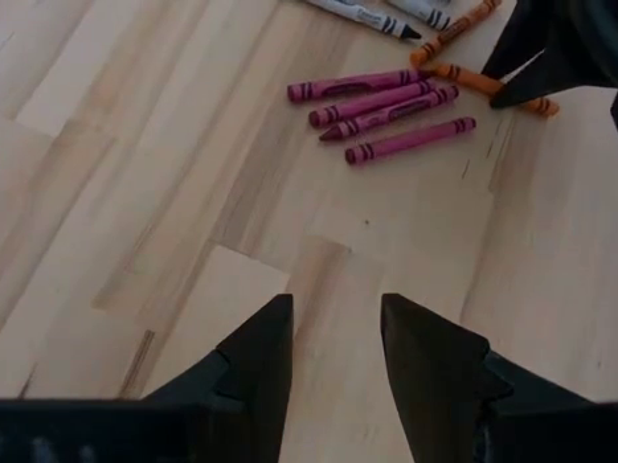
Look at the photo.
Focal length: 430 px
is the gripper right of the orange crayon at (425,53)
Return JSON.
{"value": false}

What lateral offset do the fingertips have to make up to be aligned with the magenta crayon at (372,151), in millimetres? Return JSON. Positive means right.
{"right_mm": 26}

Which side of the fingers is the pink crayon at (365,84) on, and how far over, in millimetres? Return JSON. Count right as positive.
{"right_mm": 24}

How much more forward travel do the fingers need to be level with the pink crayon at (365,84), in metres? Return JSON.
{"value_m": 0.169}

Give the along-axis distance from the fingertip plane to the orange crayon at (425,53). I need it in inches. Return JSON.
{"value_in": 7.3}

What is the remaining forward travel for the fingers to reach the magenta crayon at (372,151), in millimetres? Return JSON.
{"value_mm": 144}

